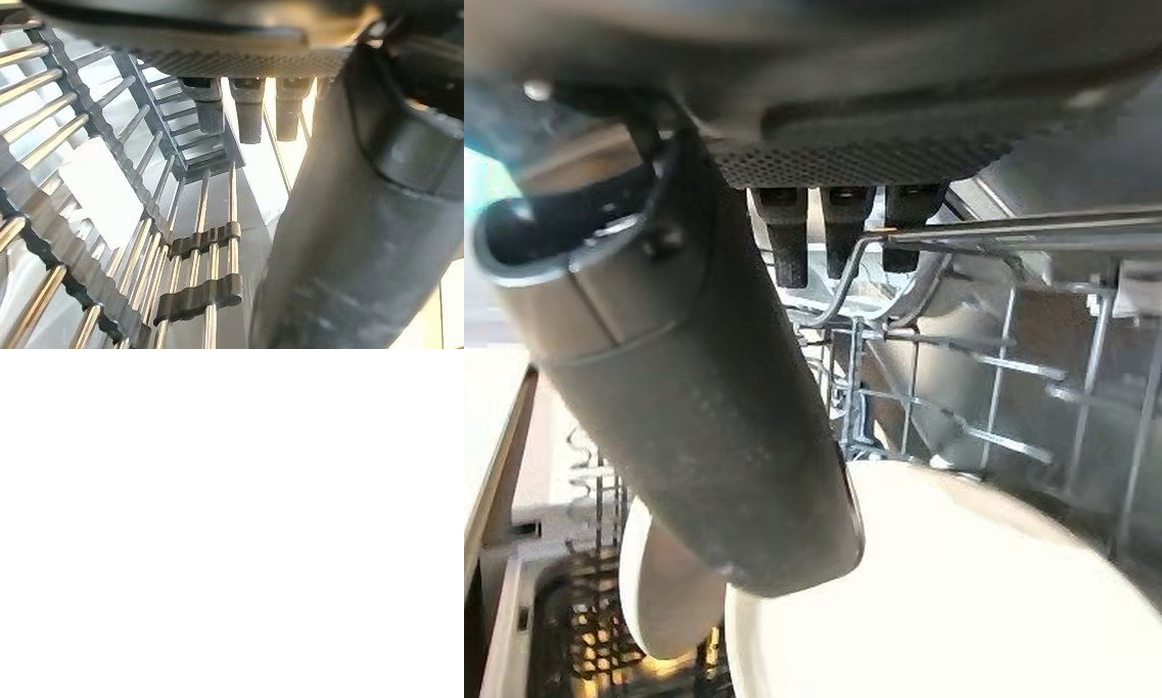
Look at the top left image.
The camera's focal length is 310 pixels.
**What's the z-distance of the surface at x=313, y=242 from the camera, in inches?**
Estimated at 2.4 in.

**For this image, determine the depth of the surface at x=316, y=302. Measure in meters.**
0.066 m from the camera.

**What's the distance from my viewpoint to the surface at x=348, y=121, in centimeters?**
Depth: 5.0 cm.

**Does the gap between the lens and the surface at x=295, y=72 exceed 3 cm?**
yes

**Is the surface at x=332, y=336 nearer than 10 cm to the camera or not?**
yes

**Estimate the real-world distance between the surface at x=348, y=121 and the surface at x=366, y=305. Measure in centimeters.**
They're about 3.9 cm apart.

